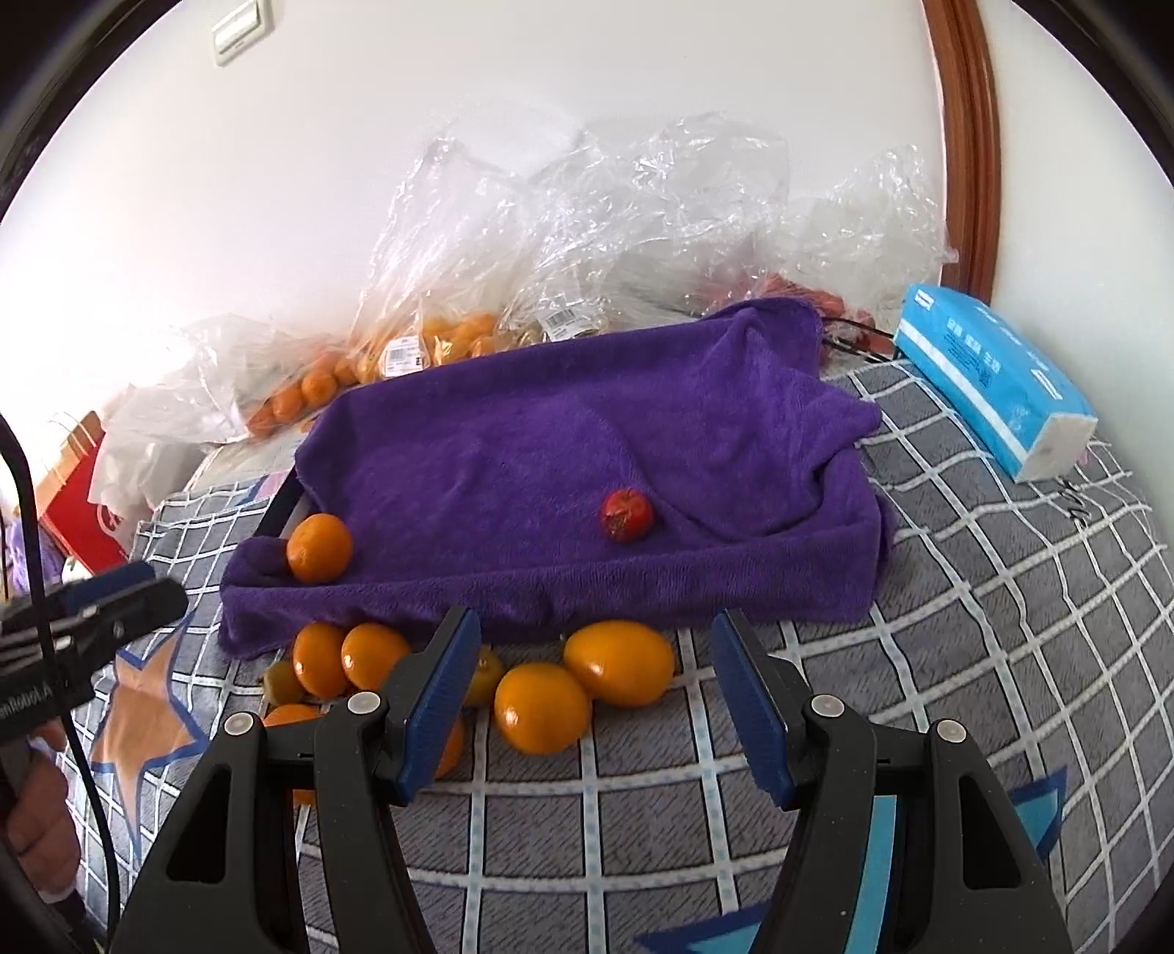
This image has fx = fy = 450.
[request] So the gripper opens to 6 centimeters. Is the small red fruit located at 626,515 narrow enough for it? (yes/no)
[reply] Yes.
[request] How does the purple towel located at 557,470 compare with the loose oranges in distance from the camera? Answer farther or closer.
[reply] Farther.
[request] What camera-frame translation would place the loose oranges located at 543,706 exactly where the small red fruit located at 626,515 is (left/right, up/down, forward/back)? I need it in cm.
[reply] Right 3.1 centimeters, up 6.2 centimeters and forward 6.2 centimeters.
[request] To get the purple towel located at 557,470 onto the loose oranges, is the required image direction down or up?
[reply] Down.
